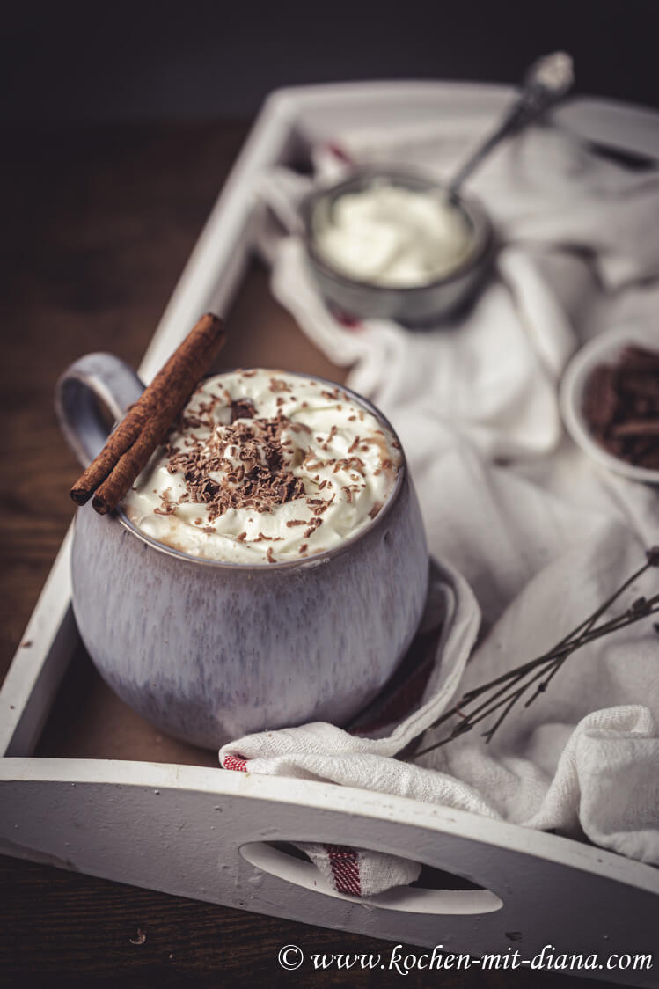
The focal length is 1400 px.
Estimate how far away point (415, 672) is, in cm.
43.8
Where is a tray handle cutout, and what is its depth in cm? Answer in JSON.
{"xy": [381, 901], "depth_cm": 39.9}
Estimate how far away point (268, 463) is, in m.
0.395
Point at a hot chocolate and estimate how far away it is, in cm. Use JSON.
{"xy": [265, 470], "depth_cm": 39.1}
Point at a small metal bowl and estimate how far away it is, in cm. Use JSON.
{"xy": [387, 295], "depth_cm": 55.1}
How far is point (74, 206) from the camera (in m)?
0.651
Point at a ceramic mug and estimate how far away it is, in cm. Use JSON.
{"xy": [237, 609], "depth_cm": 37.3}
